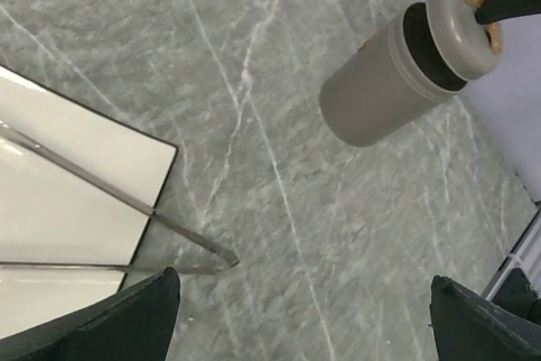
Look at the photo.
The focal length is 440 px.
### If the gripper were to line up with the grey lid, would it shift left or right?
Right

### how far in front of the tool tip is the grey lid, along the approach
319 millimeters

